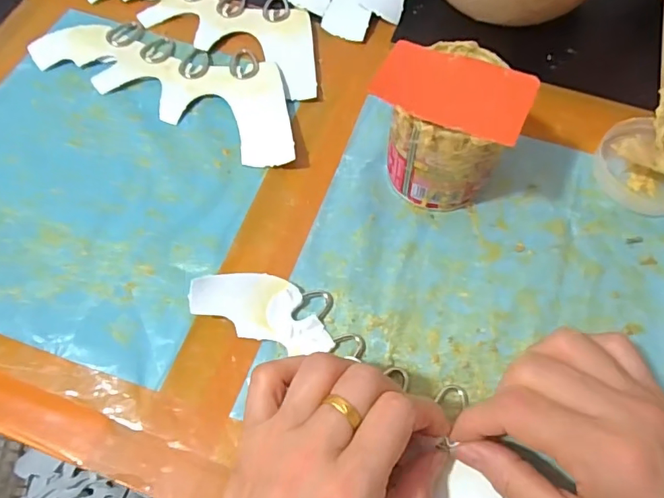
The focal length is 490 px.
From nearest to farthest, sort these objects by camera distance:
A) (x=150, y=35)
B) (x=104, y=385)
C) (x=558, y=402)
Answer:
(x=558, y=402), (x=104, y=385), (x=150, y=35)

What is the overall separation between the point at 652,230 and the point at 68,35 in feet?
1.400

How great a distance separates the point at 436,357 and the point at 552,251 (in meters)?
0.099

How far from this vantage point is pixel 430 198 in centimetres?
30.0

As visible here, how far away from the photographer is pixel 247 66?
0.370 meters

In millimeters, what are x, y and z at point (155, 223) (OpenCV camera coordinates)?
(-113, -15, 314)

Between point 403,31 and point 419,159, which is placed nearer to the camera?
point 419,159

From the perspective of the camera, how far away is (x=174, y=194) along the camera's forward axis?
1.067ft

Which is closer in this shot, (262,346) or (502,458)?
(502,458)

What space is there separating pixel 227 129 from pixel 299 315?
14.6 centimetres

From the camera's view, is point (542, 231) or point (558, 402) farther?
point (542, 231)

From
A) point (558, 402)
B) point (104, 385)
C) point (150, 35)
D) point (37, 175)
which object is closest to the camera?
point (558, 402)

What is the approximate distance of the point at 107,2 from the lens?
1.343 feet

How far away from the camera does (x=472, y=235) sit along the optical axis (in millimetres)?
303

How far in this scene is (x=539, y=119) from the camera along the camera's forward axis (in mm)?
340

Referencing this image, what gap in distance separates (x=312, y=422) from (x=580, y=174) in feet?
0.781

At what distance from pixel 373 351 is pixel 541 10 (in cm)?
26.4

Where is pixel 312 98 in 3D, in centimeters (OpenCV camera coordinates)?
(-1.4, -10.5, 35.3)

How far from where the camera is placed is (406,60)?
0.271 meters

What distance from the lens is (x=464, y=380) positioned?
262 millimetres

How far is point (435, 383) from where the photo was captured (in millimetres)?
262

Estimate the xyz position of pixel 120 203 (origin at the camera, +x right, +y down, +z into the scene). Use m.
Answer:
(-0.139, -0.029, 0.324)

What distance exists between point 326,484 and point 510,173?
232 millimetres
